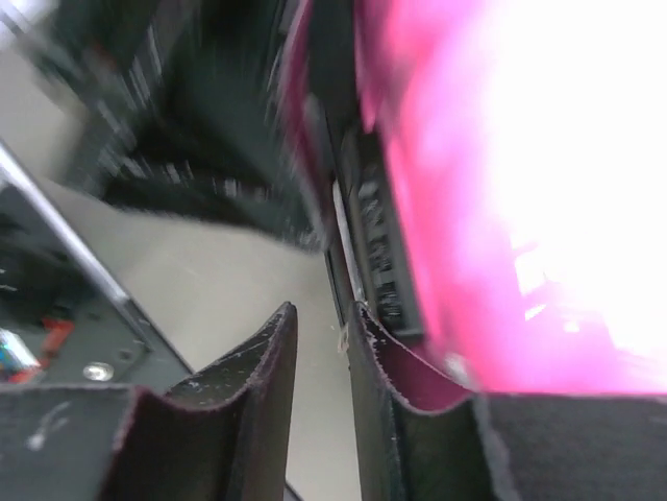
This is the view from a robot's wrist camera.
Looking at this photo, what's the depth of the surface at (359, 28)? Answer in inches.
Around 6.1in.
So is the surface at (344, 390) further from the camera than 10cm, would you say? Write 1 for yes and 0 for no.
1
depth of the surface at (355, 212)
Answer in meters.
Depth: 0.156m.
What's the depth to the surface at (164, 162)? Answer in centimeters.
Somewhere near 11.0cm.
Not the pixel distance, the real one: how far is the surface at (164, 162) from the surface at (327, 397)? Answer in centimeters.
Straight line: 23.0cm.
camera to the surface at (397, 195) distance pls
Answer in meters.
The depth is 0.143m.
